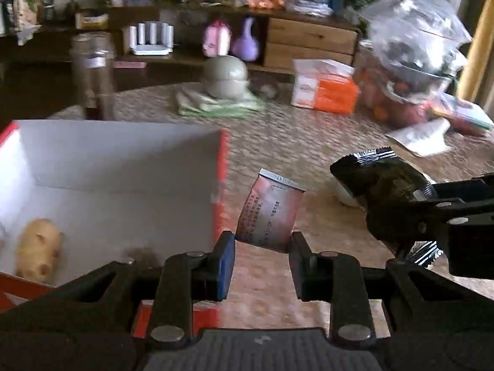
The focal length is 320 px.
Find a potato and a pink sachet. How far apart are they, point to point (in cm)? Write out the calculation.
Potato: at (39, 248), depth ~ 25.8 cm
Pink sachet: at (270, 212), depth ~ 15.8 cm
Offset in the image plane ~ 23.6 cm
Depth offset = 25.8 - 15.8 = 10.0 cm
Straight-line distance = sqrt(offset in the image plane**2 + depth offset**2) = sqrt(23.6**2 + 10.0**2) = 25.6 cm
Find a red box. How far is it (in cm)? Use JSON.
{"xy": [103, 177], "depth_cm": 37.7}
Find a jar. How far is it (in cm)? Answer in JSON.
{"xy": [93, 75], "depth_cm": 41.0}
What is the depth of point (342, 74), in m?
0.654
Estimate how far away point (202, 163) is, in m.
0.372
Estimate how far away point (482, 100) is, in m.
1.576
